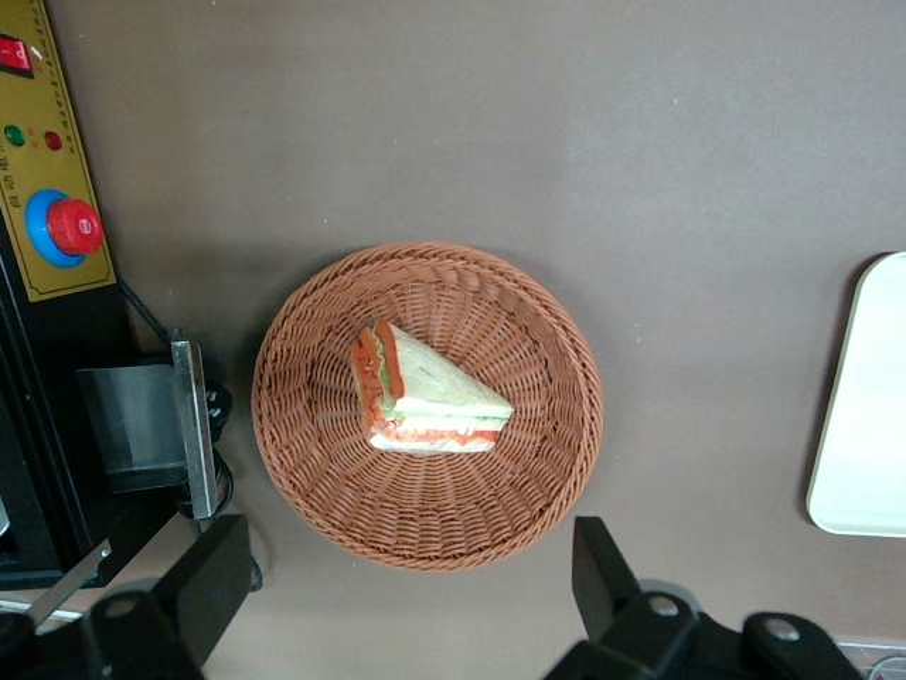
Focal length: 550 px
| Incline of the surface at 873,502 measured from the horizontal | 1 degree |
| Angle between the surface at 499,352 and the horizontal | 5 degrees |
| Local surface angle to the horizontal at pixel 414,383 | 82 degrees |
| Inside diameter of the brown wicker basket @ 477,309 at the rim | 27 cm |
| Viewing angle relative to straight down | 15 degrees |
